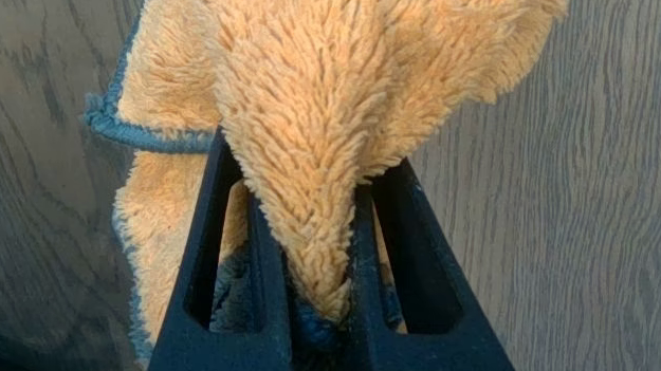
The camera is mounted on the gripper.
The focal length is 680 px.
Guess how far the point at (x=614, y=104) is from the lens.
0.480 meters

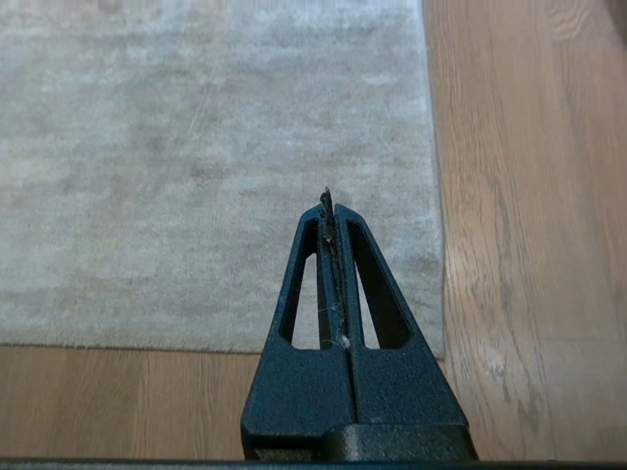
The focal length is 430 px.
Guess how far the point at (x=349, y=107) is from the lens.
0.845 meters

